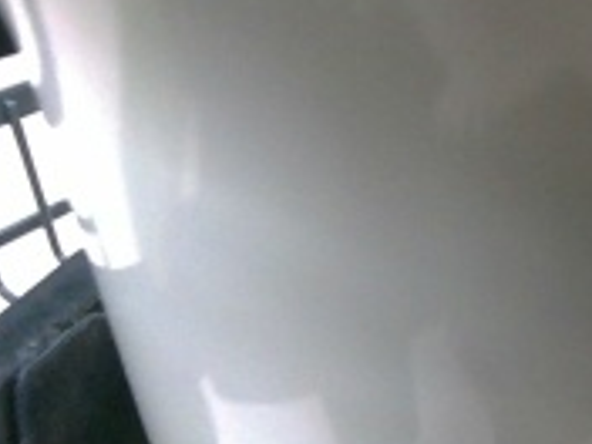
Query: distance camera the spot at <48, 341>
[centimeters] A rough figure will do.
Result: The spot at <48, 341> sits about 7 cm away.
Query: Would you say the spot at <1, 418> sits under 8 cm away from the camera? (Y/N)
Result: Y
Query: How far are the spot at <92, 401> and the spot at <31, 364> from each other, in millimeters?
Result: That's roughly 10 mm.
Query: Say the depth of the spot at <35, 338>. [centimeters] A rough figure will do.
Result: I'd say 7 cm.
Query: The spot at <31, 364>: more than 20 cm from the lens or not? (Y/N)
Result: N
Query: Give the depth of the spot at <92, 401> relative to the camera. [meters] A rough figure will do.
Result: The spot at <92, 401> sits about 0.08 m away.
